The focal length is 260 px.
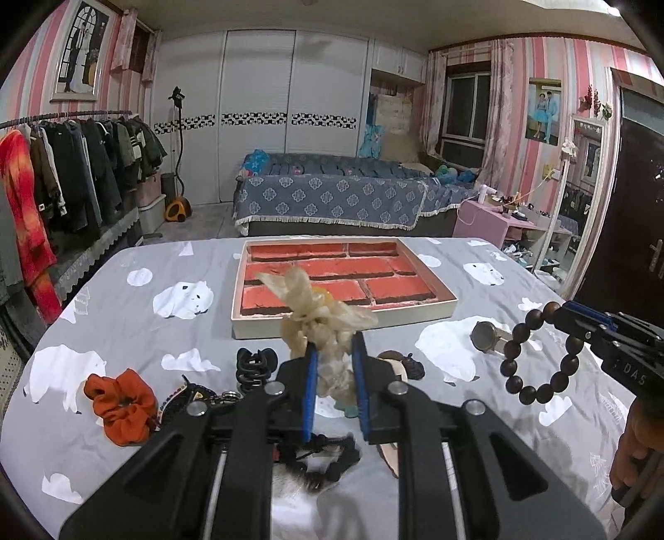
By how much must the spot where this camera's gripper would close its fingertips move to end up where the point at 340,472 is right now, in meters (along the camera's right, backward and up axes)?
(0.007, -0.035, -0.133)

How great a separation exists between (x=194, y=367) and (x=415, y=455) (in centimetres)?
28.5

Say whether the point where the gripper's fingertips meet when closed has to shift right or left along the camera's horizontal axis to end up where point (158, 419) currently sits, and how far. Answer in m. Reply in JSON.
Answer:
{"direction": "left", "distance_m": 0.169}

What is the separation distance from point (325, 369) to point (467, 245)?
0.672 meters

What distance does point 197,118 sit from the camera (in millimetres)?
2553

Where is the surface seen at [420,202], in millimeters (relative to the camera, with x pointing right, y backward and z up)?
(643, -1749, 518)

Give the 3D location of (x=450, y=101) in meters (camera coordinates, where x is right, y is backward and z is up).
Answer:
(1.713, -2.790, 2.479)

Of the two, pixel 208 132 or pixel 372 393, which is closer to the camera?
pixel 372 393

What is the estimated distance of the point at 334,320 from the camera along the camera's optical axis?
3.99 inches

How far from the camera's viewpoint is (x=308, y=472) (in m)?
0.168

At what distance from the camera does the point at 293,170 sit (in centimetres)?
254.2

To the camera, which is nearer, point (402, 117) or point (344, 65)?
point (344, 65)

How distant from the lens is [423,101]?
2990 millimetres

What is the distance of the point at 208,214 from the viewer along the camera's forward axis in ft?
9.373

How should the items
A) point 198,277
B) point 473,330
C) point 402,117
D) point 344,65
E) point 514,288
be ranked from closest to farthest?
point 473,330, point 198,277, point 514,288, point 344,65, point 402,117

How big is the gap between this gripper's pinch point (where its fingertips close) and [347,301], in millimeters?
267

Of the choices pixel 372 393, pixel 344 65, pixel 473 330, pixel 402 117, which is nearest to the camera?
pixel 372 393

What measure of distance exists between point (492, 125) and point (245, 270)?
2.722 meters

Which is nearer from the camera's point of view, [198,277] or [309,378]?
[309,378]

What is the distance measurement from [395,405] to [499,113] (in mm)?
2900

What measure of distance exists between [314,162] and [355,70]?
1.518 m

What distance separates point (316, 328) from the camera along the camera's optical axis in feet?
0.322

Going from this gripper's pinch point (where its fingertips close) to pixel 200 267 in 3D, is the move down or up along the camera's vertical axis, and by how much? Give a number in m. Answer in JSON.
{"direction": "up", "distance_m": 0.045}

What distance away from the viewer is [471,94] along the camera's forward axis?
2356 mm

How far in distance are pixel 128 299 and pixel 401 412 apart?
17.77 inches

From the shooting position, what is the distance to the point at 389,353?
29.5 centimetres

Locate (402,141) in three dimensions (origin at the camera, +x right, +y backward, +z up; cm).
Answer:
(105.9, -338.8, 198.2)
